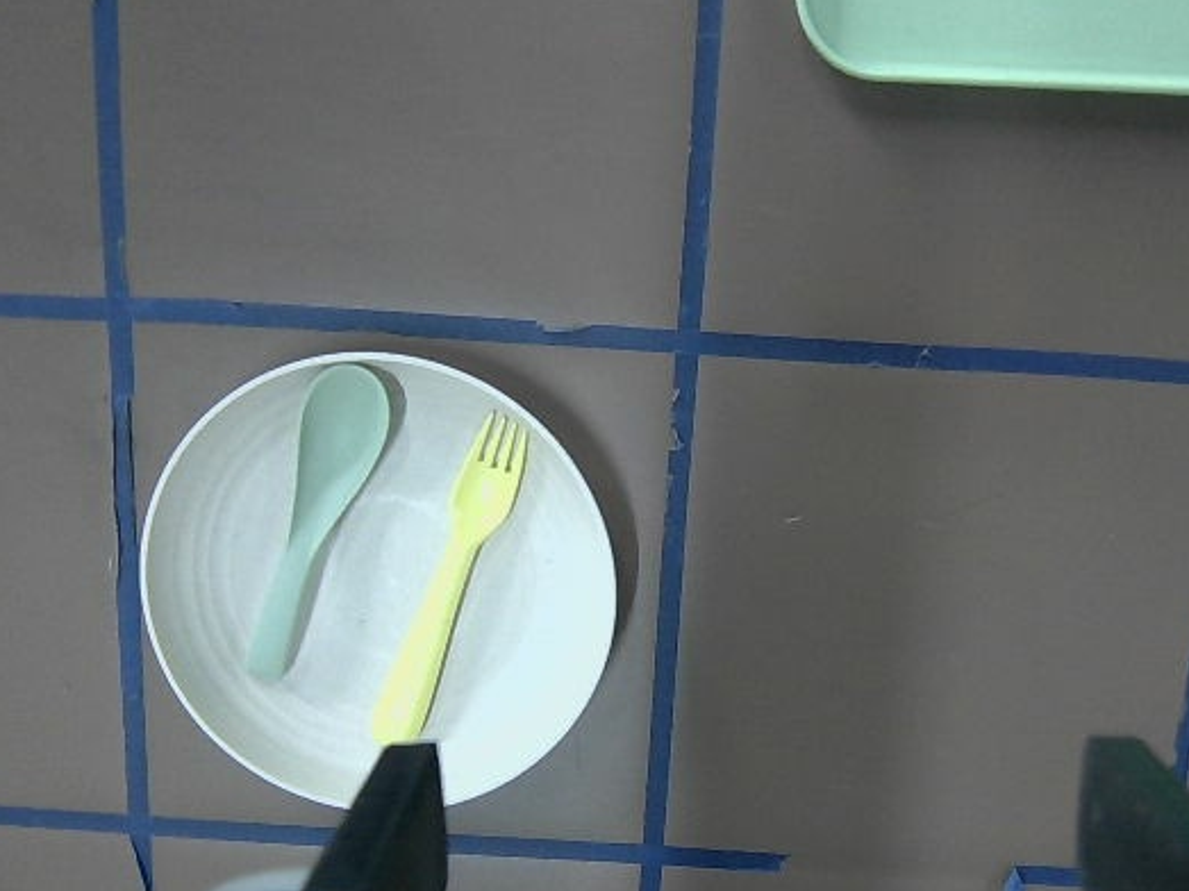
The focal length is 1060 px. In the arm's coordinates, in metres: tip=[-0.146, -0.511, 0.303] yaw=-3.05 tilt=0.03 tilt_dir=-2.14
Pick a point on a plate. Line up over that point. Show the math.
Plate: pixel (539, 608)
Spot straight below the gripper: (711, 475)
Offset right in the picture ≈ -0.076 m
Offset up in the picture ≈ -0.058 m
Picture right, in the arm's axes = (cos(yaw), sin(yaw)) = (cos(-3.05), sin(-3.05)) = (-0.996, -0.091)
Picture up, in the arm's axes = (-sin(yaw), cos(yaw)) = (0.091, -0.996)
Move = offset right × picture right + offset up × picture up = -0.076 × (-0.996, -0.091) + (-0.058) × (0.091, -0.996) = (0.070, 0.065) m
Goal = tip + move = (-0.146, -0.511) + (0.070, 0.065) = (-0.076, -0.446) m
Length of the move = √(0.070² + 0.065²) = 0.096 m
Lined up before the move (within 0.02 m)? 0.096 ≥ 0.02, so no
